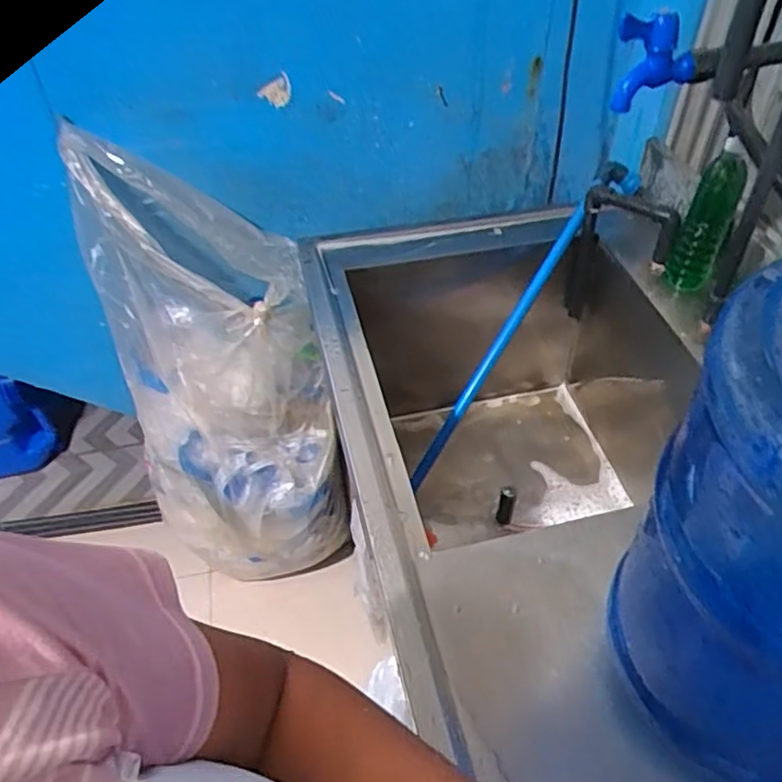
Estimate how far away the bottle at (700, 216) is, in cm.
94.6
